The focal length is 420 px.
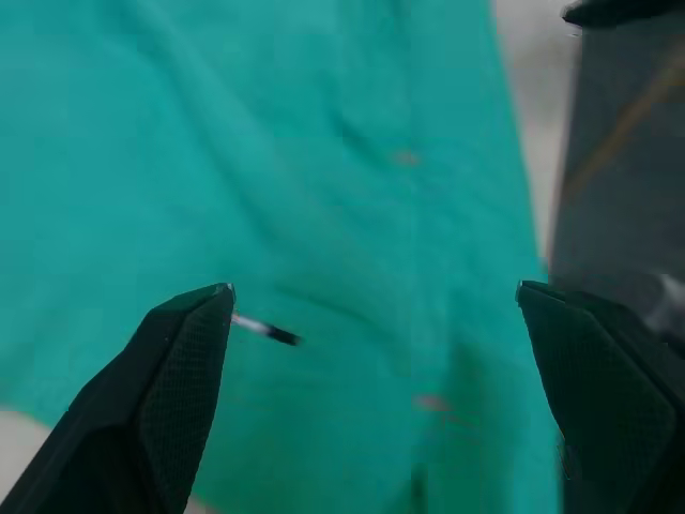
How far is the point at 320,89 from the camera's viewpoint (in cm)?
18.9

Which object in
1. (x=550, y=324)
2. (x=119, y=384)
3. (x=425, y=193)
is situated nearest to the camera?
(x=119, y=384)

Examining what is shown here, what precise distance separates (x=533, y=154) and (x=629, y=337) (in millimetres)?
157

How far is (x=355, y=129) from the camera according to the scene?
0.599 feet

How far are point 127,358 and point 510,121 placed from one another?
19.6cm

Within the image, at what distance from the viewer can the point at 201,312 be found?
8.1cm

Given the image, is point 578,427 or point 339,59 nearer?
point 578,427

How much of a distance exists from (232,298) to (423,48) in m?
0.17

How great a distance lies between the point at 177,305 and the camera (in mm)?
81

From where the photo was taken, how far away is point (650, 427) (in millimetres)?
61

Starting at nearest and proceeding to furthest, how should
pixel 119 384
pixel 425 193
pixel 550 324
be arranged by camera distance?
pixel 119 384 < pixel 550 324 < pixel 425 193

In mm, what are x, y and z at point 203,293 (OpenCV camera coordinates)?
(-30, 8, 89)

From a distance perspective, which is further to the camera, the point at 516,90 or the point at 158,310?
the point at 516,90

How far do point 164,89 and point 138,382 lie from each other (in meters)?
0.15

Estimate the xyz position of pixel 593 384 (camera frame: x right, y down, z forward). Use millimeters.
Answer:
(44, 23, 74)

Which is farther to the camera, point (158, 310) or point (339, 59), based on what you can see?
point (339, 59)

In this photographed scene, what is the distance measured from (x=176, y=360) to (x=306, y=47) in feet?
0.57

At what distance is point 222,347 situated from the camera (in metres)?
0.10

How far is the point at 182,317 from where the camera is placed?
0.241 feet

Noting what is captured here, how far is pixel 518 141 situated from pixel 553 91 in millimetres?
59

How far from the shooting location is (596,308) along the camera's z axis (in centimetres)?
7.3

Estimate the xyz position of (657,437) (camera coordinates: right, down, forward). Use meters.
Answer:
(0.044, 0.026, 0.059)

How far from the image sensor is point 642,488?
62 mm
